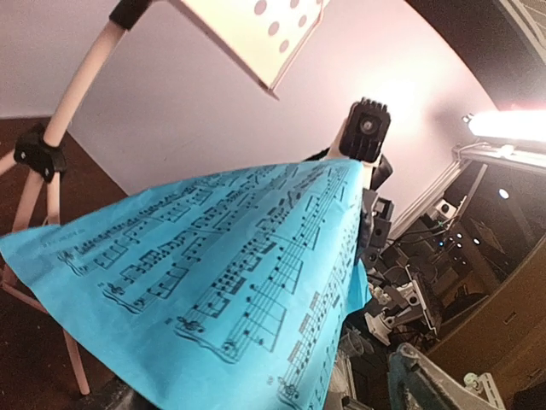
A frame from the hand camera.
The actual distance between point (214, 139) and point (506, 229) is close to 169.4 inches.
The actual distance between point (466, 350) and point (451, 202) is close to 95.8 inches.
The actual distance between point (434, 118) and point (211, 102) is close to 24.0 inches.
The camera depth at point (466, 350) is 86.4 inches.
The z-distance from the camera to point (214, 139) is 29.3 inches.
The additional distance from the camera to point (506, 229), beyond point (415, 35), is 104.7 inches.
